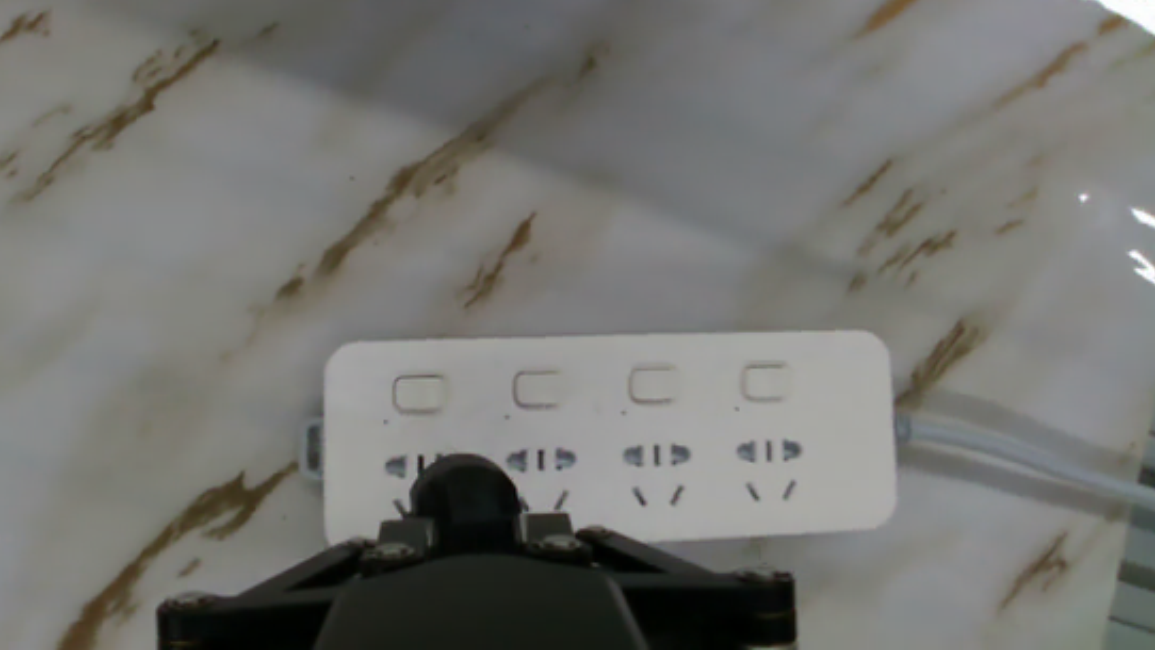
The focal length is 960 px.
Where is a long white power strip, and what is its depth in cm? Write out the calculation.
Location: (693, 435)
Opposite edges: (325, 444), (894, 433)
Size in the image = sqrt((894 - 325)^2 + (444 - 433)^2) = 569 px
True size: about 20.6 cm
Distance = focal length * true size / size in the image = 960 * 20.6 / 569 = 34.8 cm
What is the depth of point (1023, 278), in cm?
39.9
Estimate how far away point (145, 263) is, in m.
0.34
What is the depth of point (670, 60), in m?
0.38
